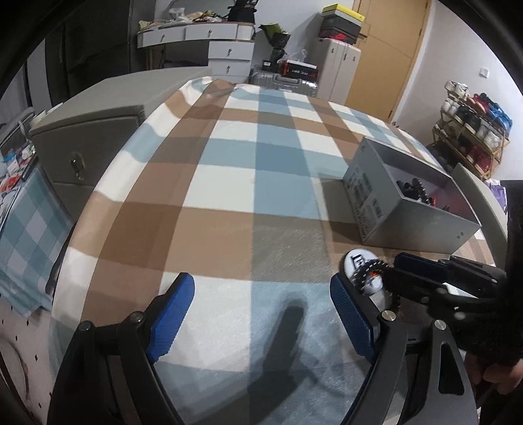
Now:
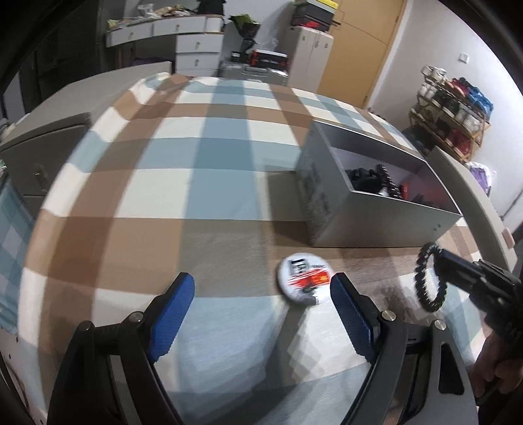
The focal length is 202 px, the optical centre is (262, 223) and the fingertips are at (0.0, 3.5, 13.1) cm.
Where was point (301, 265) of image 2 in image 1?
[360, 260]
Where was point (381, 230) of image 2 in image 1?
[418, 235]
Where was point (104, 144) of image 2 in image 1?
[158, 138]
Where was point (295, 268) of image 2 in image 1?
[356, 263]
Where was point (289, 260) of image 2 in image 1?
[350, 255]
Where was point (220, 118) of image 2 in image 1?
[271, 125]
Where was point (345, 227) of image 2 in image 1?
[392, 229]
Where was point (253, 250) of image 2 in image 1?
[317, 244]
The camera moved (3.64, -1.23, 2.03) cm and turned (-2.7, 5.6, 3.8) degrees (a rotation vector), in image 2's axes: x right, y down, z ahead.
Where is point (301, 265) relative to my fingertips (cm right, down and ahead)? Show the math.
Match in image 1: (360, 260)
Lens distortion: too large to triangulate
Depth ≈ 14.0 cm
Right of the camera = (x − centre x) × depth ÷ focal length = (301 − 262) × 14.0 ÷ 202 = 2.7 cm
Down from the camera = (y − centre y) × depth ÷ focal length = (265 − 223) × 14.0 ÷ 202 = 2.9 cm
Offset = (right, down, depth) − fingertips = (2.7, 2.9, 14.0) − (0.0, 3.5, 13.1) = (2.7, -0.6, 0.9) cm
Would closing now pinch that exact spot? maybe
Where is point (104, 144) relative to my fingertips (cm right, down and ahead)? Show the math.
Match in image 1: (158, 138)
Lens distortion: too large to triangulate
Depth ≈ 18.9 cm
Right of the camera ≈ -20.7 cm
Down from the camera ≈ -10.3 cm
Offset = (right, down, depth) − fingertips = (-20.7, -10.3, 18.9) − (0.0, 3.5, 13.1) = (-20.7, -13.8, 5.8) cm
Would closing now pinch that exact spot? no
